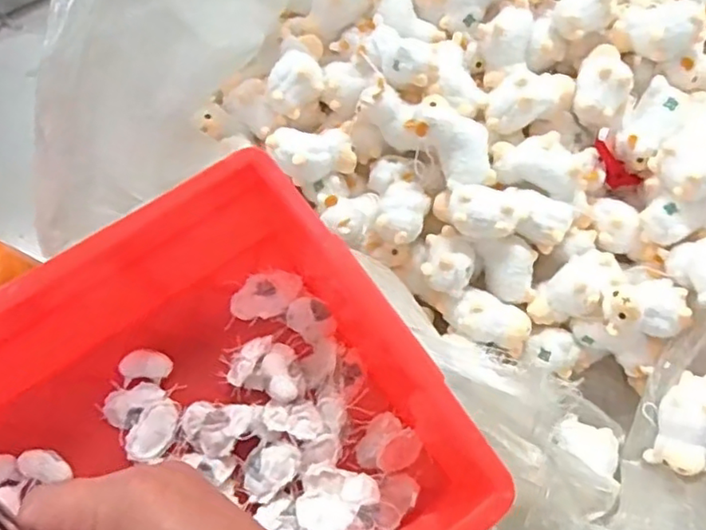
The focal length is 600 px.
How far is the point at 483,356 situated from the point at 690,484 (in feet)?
1.016

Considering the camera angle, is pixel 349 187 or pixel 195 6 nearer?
pixel 195 6

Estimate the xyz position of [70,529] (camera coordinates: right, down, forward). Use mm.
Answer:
(-108, 101, 235)

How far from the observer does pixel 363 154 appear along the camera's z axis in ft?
2.830

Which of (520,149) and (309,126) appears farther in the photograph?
(309,126)

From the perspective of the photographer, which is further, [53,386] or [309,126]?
[309,126]

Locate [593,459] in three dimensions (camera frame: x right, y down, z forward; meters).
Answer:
(0.292, 0.235, 0.716)

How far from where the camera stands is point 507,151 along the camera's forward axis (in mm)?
795

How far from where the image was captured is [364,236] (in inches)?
32.15

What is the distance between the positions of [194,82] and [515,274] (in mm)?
465

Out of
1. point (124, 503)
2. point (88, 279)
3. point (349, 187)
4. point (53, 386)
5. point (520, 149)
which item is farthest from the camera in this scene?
point (349, 187)

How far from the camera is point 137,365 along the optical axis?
0.395 metres

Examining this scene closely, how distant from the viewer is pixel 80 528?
0.768ft

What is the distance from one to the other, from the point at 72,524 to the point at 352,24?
2.686 feet

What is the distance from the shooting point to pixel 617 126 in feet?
2.643

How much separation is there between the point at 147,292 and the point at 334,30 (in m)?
0.642

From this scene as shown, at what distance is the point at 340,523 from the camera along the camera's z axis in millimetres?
344

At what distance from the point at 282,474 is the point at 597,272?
540 mm

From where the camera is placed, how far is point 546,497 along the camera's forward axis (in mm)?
625

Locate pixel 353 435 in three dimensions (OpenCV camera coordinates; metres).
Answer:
(0.001, 0.107, 0.379)

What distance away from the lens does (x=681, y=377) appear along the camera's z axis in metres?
0.734

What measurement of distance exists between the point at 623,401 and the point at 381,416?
0.564 m

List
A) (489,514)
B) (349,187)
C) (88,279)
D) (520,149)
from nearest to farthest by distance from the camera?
(489,514)
(88,279)
(520,149)
(349,187)
